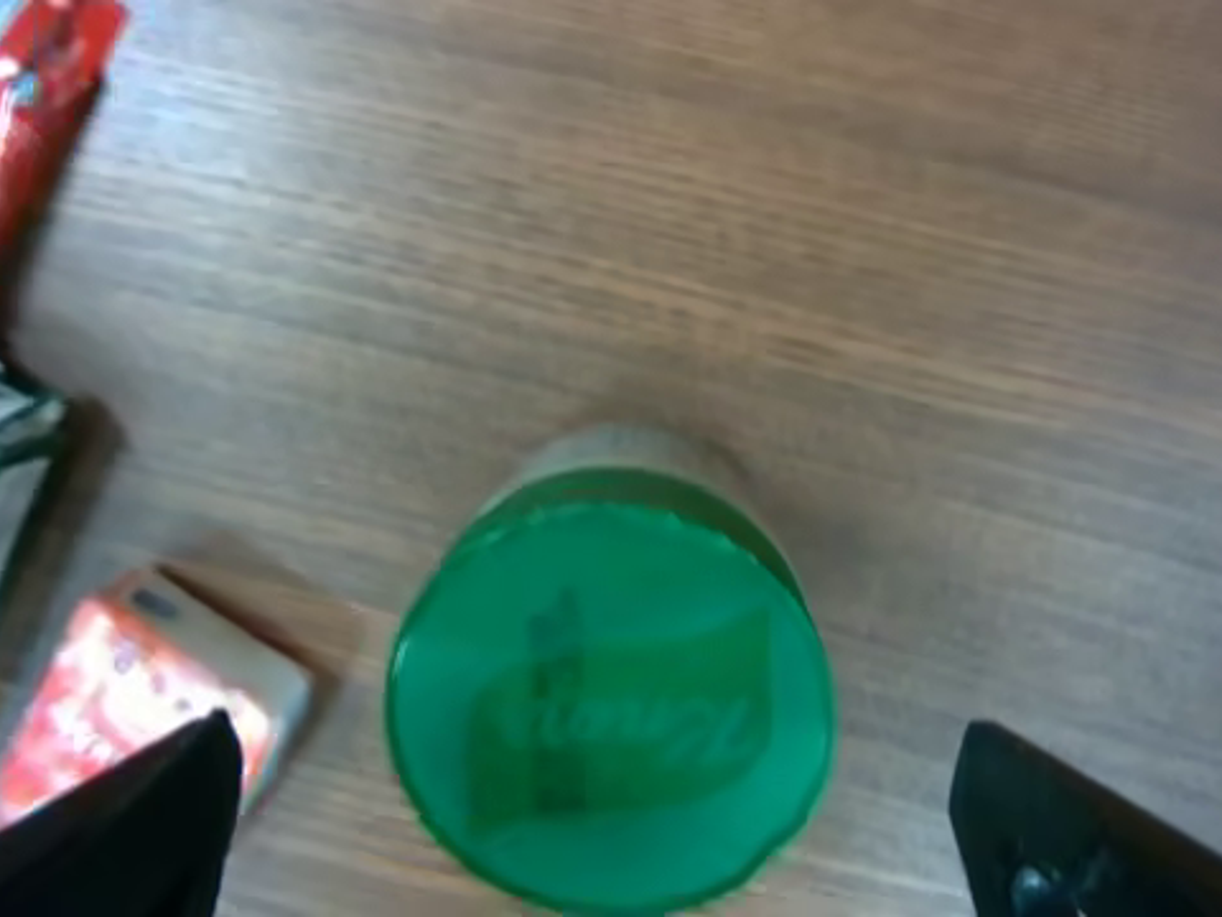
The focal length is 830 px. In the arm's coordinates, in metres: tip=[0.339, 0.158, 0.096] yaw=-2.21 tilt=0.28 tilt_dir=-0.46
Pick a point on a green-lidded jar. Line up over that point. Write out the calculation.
Green-lidded jar: at (609, 701)
Going straight down, the gripper lands at: (601, 694)
Error right in the image ≈ 0.001 m
Error up in the image ≈ -0.002 m
Image right, in the arm's axes = (cos(yaw), sin(yaw)) = (cos(-2.21), sin(-2.21)) = (-0.597, -0.803)
Image up, in the arm's axes = (-sin(yaw), cos(yaw)) = (0.803, -0.597)
Move = error right × image right + error up × image up = 0.001 × (-0.597, -0.803) + (-0.002) × (0.803, -0.597) = (-0.002, 0.000) m
New position = tip + move = (0.339, 0.158) + (-0.002, 0.000) = (0.337, 0.158) m
Distance to move = √((-0.002)² + 0.000²) = 0.002 m
Lined up already (within 0.02 m)? 0.002 < 0.02, so yes
